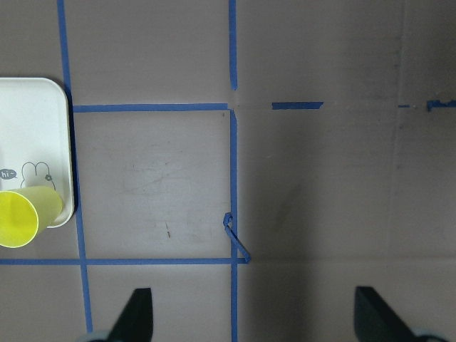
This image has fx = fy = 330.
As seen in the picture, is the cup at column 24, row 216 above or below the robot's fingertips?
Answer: above
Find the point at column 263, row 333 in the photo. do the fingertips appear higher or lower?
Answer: higher
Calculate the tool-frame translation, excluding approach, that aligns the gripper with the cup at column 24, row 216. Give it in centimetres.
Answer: 31.1 centimetres to the left, 4.1 centimetres down
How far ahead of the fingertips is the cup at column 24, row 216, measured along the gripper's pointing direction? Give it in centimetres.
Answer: 31.6 centimetres
